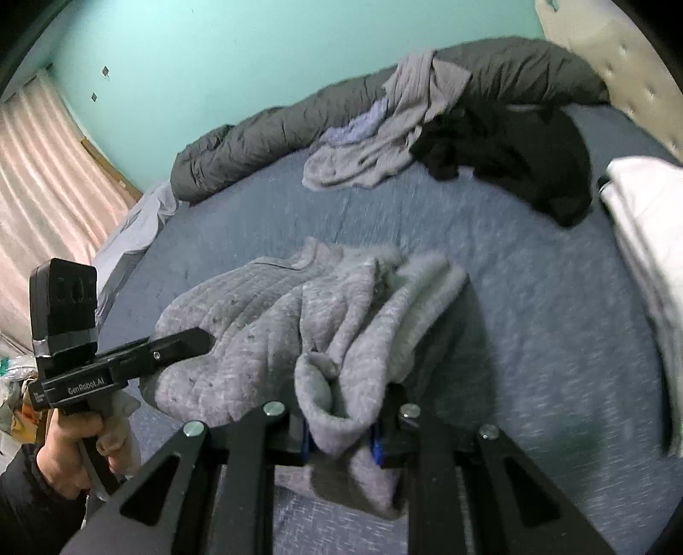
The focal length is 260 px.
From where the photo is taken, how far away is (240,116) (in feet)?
3.478

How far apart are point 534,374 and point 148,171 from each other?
2.236 m

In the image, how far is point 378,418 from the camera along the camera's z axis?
3.02 inches

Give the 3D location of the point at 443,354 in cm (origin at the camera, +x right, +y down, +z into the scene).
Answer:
(11.5, 6.9, 27.3)

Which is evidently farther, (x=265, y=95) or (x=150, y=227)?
(x=150, y=227)

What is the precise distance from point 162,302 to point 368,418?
80.2 cm

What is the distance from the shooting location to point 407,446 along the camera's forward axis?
6.4 centimetres

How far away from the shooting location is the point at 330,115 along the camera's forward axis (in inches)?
28.25

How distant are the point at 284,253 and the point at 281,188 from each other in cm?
32.0

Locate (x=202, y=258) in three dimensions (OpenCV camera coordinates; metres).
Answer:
(-0.401, -0.104, 0.691)

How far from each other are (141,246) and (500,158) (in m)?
1.441

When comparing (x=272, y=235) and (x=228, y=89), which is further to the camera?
(x=228, y=89)

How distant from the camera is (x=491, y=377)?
23.6cm

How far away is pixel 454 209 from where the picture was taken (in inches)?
15.61

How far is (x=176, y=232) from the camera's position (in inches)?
38.65

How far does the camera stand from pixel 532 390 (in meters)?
0.203

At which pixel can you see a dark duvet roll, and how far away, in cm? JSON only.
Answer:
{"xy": [256, 141], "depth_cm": 82.0}

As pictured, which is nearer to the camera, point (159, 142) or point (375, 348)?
point (375, 348)
